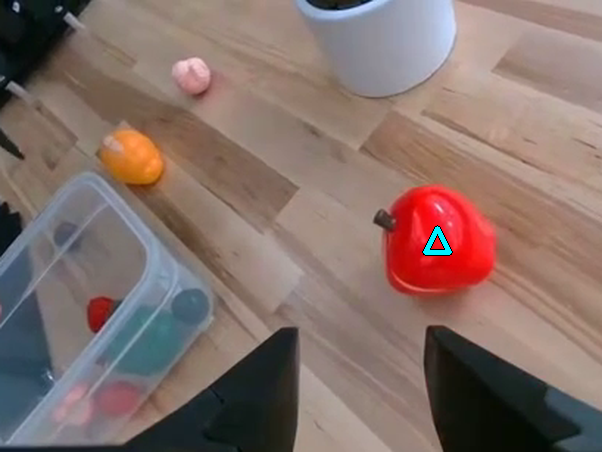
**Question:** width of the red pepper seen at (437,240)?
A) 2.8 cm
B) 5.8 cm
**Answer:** B

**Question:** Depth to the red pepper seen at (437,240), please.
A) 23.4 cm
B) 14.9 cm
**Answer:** A

